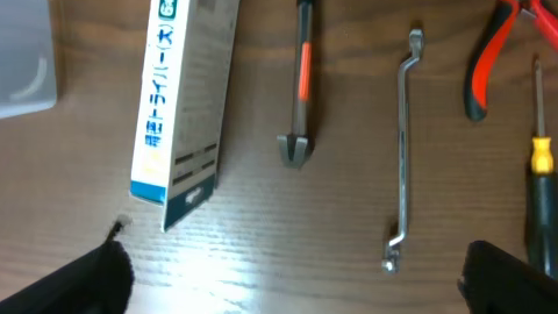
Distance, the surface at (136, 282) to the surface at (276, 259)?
10.9 cm
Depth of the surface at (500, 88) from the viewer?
24.5 cm
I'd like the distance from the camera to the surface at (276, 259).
28.3 cm
